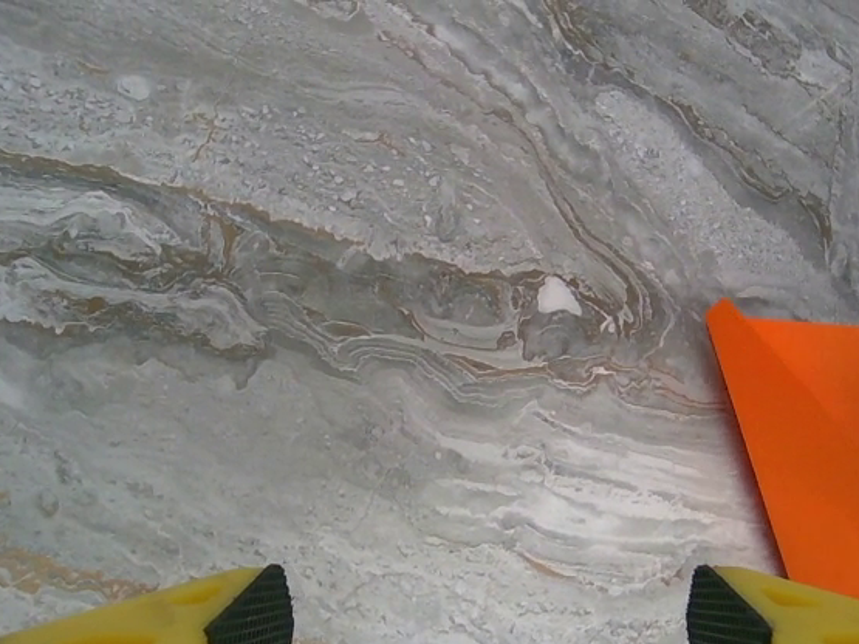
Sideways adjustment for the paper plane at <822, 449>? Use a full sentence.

The left/right gap between the gripper fingers and the paper plane at <822, 449> measures 0.145 m to the right.

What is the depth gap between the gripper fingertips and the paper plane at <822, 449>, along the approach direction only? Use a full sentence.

Only counting the approach direction, the paper plane at <822, 449> is forward of the fingertip plane by 0.154 m.

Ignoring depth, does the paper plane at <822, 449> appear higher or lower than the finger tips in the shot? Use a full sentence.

The paper plane at <822, 449> is higher in the shot.

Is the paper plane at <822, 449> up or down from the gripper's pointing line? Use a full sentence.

In the gripper frame, the vertical direction toward the paper plane at <822, 449> is down.

